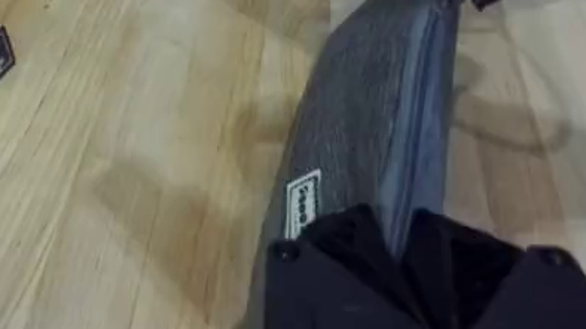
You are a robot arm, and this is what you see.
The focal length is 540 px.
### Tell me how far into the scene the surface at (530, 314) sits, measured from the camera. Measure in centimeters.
roughly 12 cm

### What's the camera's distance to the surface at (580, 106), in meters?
roughly 0.38 m

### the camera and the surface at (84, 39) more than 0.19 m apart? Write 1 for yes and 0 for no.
1

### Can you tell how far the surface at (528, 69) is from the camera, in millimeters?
roughly 397 mm

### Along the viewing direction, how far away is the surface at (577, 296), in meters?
roughly 0.12 m

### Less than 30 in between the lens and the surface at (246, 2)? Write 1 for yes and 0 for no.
1

